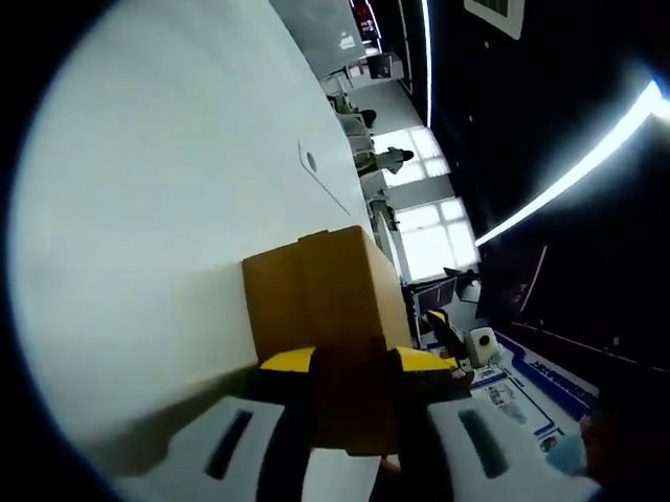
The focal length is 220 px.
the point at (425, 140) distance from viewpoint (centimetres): 535.5
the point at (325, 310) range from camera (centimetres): 11.9
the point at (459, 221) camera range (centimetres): 505.1
